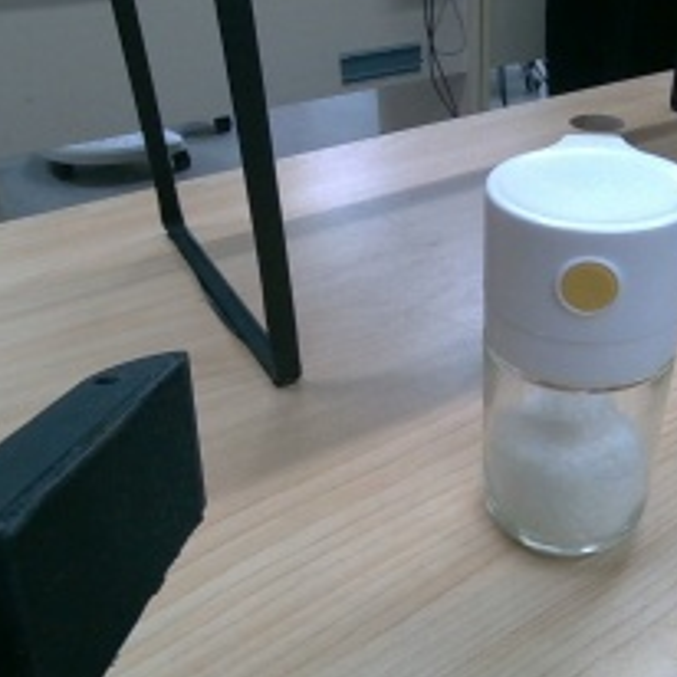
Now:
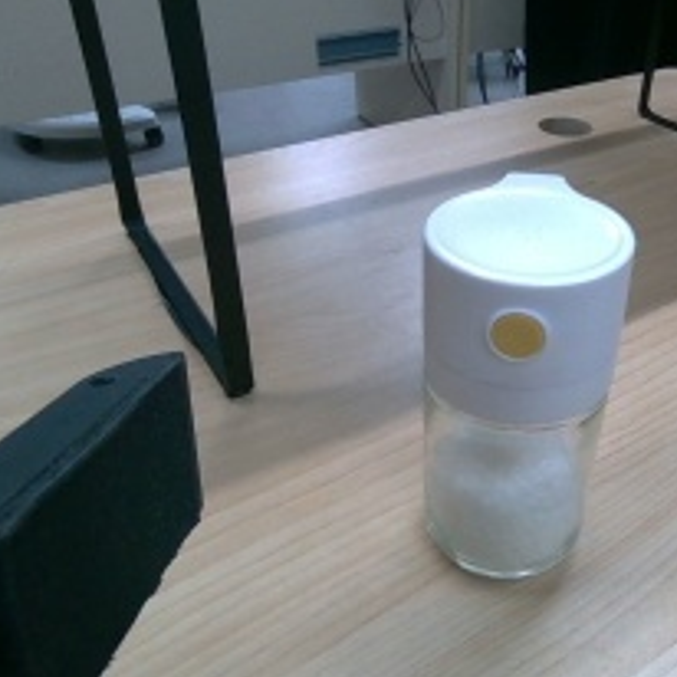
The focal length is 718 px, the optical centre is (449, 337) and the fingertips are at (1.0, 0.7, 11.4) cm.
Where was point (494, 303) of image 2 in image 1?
[564, 253]
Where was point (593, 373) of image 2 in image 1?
[664, 328]
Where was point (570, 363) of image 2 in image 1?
[642, 316]
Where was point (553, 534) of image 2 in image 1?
[621, 506]
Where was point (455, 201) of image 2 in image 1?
[513, 161]
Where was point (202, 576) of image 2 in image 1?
[257, 559]
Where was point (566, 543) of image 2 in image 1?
[632, 519]
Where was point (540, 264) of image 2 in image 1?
[610, 212]
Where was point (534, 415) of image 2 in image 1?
[604, 374]
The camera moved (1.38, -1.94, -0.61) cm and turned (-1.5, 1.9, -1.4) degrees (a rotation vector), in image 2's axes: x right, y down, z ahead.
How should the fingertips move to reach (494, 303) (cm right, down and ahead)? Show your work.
In image 1: (564, 253)
Lens distortion: small
Corrected for the turn = (564, 253) rotated by (1.5, -1.9, 1.4) degrees = (542, 237)
Disparity in y = 237 - 303 = -66 px
Pixels from centre = 237 - 337 = -100 px
Depth = (focal length * move down - pixels from centre * move ahead) / disparity = (718 * (-1.94) - (-100) * (-0.61)) / (-66) = (-1392.92 - 61) / (-66) = -1453.92 / (-66) = 22.0 cm
Right of the camera = (x - centre x) * depth / focal length = (494 - 449) * 22.0 / 718 = 1.4 cm
Down from the camera = (y - centre y) * depth / focal length = (303 - 337) * 22.0 / 718 = -1.0 cm
From the fingertips = (right, down, depth) - fingertips = (1.4, -1.0, 22.0) - (1.0, 0.7, 11.4) = (0.4, -1.7, 10.6) cm
Between the fingers? no
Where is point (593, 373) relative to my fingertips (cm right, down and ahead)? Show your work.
In image 1: (664, 328)
Lens distortion: small
Corrected for the turn = (664, 328) rotated by (1.5, -1.9, 1.4) degrees = (639, 314)
Disparity in y = 314 - 373 = -59 px
Pixels from centre = 314 - 337 = -23 px
Depth = (focal length * move down - pixels from centre * move ahead) / disparity = (718 * (-1.94) - (-23) * (-0.61)) / (-59) = (-1392.92 - 14.03) / (-59) = -1406.95 / (-59) = 23.8 cm
Right of the camera = (x - centre x) * depth / focal length = (593 - 449) * 23.8 / 718 = 4.8 cm
Down from the camera = (y - centre y) * depth / focal length = (373 - 337) * 23.8 / 718 = 1.2 cm
From the fingertips = (right, down, depth) - fingertips = (4.8, 1.2, 23.8) - (1.0, 0.7, 11.4) = (3.8, 0.5, 12.4) cm
Between the fingers? no
